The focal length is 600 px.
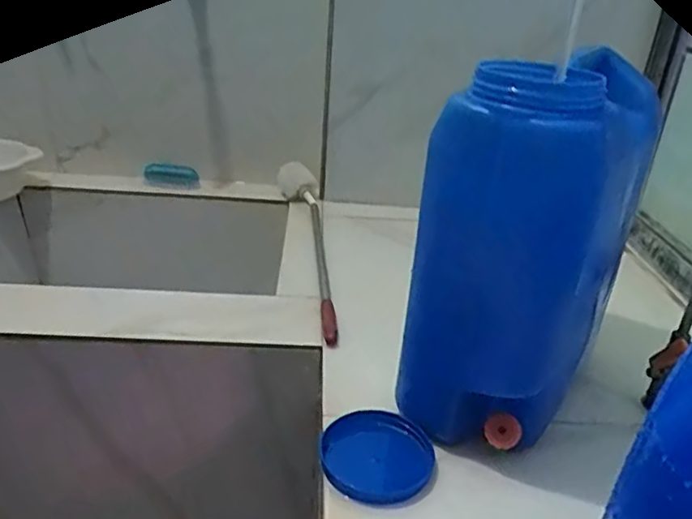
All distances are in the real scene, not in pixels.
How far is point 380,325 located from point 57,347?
0.449 m

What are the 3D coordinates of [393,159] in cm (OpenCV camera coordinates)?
(10.6, -22.2, 134.3)

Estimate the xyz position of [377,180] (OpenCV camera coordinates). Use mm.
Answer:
(71, -178, 1361)

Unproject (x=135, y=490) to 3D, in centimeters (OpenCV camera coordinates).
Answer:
(-32.4, 35.6, 93.2)

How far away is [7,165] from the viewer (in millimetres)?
1017

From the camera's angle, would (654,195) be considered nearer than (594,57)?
No

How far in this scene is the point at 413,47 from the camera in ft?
3.965

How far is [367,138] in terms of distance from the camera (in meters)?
1.271

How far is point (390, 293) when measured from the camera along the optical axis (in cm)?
99.2

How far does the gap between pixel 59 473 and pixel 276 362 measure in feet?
1.261

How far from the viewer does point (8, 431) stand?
869mm

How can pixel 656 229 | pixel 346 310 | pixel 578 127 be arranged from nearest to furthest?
1. pixel 578 127
2. pixel 346 310
3. pixel 656 229

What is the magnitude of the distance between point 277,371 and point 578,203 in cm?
48.3

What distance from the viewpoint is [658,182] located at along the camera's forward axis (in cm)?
110.7

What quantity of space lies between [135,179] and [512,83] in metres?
0.895

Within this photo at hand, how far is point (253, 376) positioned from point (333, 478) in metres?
0.269

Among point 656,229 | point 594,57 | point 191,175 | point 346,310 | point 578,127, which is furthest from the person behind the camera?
point 191,175

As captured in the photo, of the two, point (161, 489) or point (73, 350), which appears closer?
point (73, 350)

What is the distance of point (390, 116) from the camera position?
4.135 feet

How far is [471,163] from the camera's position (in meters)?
0.537

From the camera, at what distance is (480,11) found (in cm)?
124.1

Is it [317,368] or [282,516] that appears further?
[282,516]

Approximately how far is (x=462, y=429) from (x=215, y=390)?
0.376 metres
